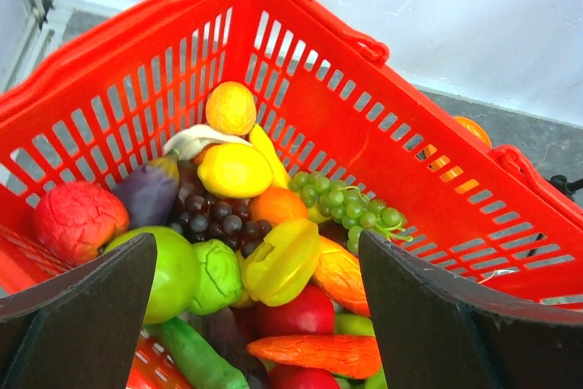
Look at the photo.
How far laterally do the gripper fingers have to travel to be aligned with the small orange fruit seen at <277, 206> (cm)? Round it. Format: JSON Positive means right.
=> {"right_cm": 2}
Still short of the small orange fruit seen at <277, 206> after the jaws advance 24 centimetres straight ahead? Format: JSON
=> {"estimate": false}
